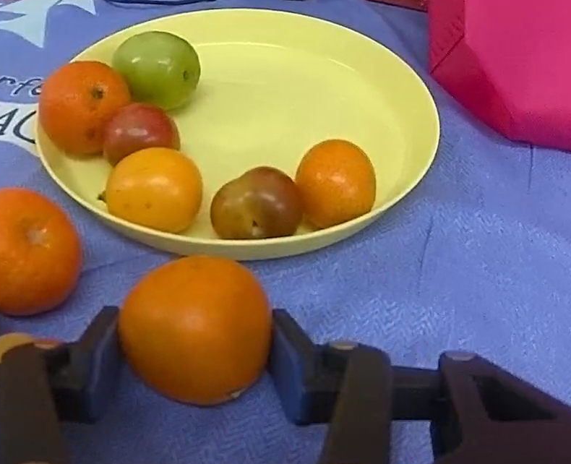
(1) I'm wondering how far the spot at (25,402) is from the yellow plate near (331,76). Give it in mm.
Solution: 250
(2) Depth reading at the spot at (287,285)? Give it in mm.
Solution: 185
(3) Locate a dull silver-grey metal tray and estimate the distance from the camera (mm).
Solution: not in frame
